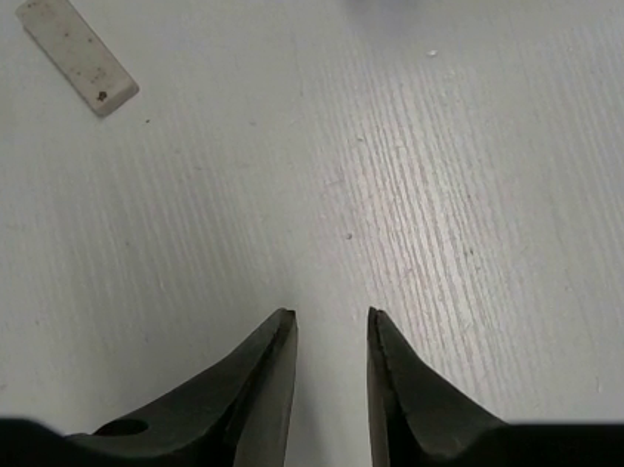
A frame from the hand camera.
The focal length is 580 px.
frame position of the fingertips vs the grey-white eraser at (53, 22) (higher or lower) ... lower
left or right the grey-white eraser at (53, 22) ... left
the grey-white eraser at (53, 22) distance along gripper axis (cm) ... 14.8
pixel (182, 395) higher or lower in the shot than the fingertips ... lower
